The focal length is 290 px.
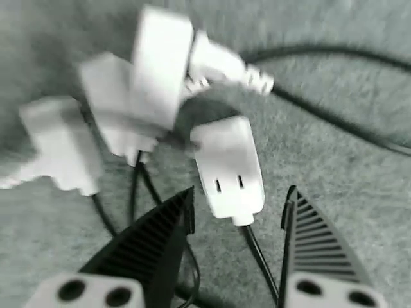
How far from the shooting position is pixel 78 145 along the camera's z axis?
157mm

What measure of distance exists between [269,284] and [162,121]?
110 millimetres

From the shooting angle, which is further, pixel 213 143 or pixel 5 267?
pixel 5 267

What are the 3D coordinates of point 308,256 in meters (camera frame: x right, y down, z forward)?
(0.030, 0.029, 0.083)

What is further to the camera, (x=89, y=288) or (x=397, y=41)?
(x=397, y=41)

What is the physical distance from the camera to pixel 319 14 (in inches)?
5.46

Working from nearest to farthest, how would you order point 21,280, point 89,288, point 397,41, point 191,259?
point 89,288 < point 397,41 < point 191,259 < point 21,280

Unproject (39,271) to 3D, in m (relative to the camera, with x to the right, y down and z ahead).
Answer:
(-0.117, 0.083, 0.205)

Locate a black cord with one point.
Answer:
[257,253]

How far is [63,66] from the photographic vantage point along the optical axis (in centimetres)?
17.1

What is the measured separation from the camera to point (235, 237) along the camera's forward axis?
0.167 metres

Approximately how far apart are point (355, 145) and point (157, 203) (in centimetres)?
11.2

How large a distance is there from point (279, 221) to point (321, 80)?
7.7 centimetres

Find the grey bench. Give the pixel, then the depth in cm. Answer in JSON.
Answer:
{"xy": [359, 161], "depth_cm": 14.7}

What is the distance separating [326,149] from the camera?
14.9cm

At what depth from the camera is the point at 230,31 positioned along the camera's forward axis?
0.485 feet

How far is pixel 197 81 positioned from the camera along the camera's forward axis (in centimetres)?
14.1

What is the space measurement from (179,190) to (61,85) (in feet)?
0.309

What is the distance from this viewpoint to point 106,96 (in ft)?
0.451

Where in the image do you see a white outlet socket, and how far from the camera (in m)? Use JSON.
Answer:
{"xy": [230, 168], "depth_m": 0.140}
